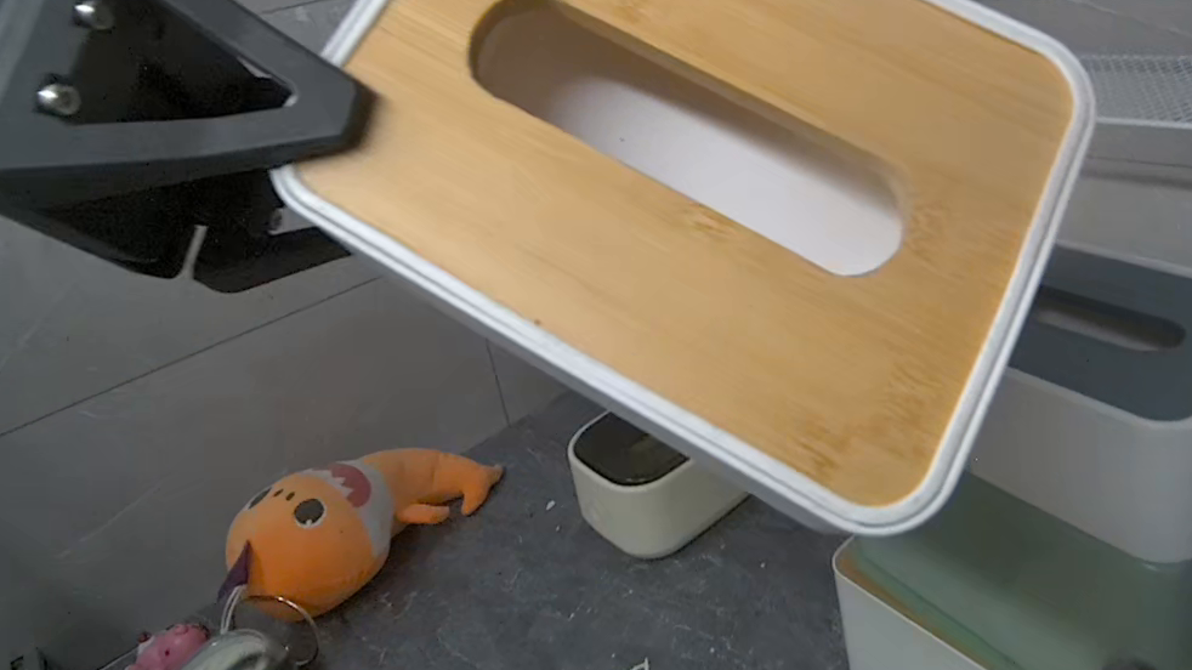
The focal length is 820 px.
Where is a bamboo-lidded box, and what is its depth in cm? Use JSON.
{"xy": [719, 160], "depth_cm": 21.0}
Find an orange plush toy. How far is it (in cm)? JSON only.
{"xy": [314, 529], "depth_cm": 61.9}
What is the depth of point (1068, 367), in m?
0.339
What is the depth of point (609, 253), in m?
0.185
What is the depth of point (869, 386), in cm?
17.4
